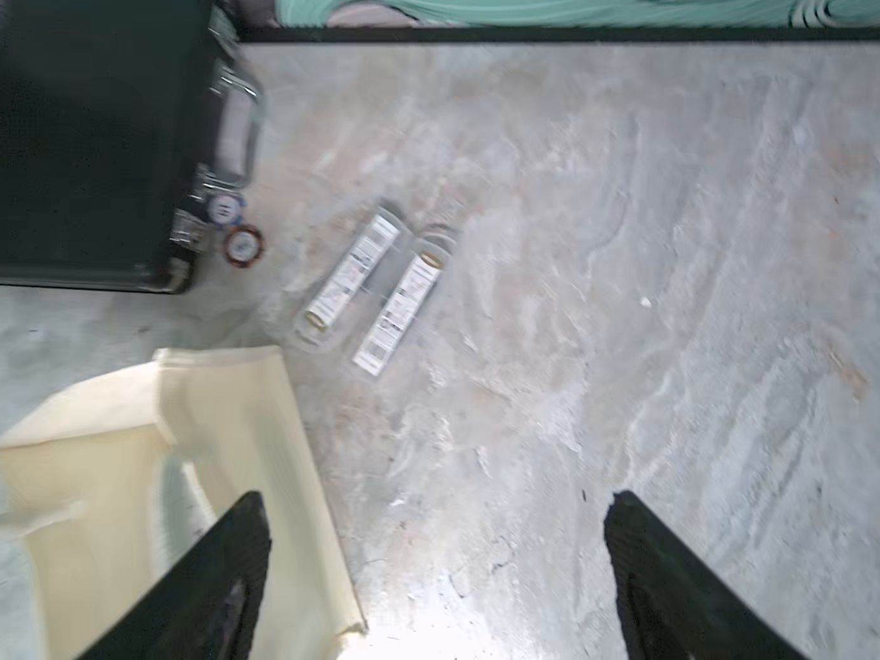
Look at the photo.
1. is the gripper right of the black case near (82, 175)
yes
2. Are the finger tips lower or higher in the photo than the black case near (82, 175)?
lower
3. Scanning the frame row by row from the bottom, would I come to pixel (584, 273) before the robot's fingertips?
no
